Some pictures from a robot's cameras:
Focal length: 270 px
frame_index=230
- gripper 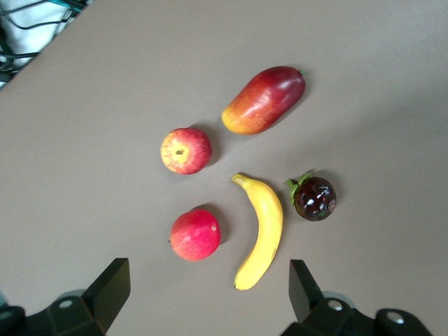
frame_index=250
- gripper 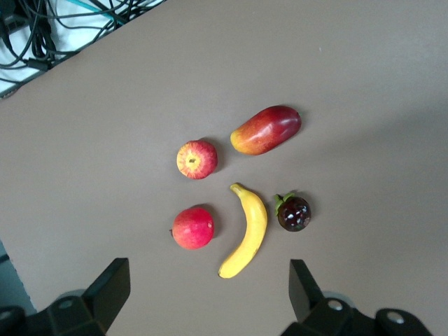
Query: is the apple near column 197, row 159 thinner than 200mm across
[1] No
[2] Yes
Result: [2] Yes
